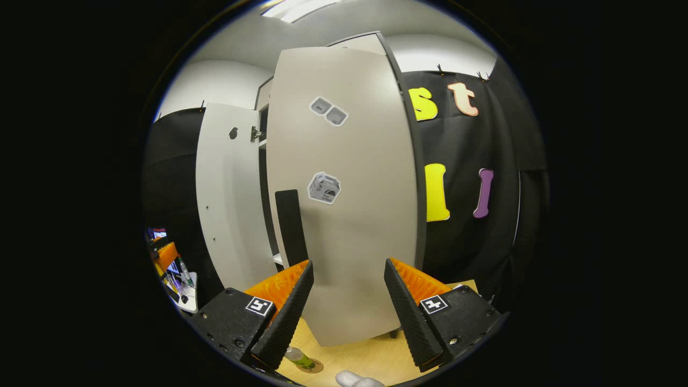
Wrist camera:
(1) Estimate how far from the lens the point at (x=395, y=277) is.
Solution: Estimated at 4.3 inches.
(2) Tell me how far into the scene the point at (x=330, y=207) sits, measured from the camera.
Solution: 12.3 inches.
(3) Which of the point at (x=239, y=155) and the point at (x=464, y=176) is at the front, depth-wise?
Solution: The point at (x=239, y=155), I think.
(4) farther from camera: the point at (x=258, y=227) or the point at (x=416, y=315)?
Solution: That would be the point at (x=258, y=227).
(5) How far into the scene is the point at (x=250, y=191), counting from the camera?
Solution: It's about 19.1 inches away.
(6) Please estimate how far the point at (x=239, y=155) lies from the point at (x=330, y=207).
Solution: That's roughly 16.4 inches.
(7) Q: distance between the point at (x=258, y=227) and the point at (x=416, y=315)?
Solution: ~22.2 inches
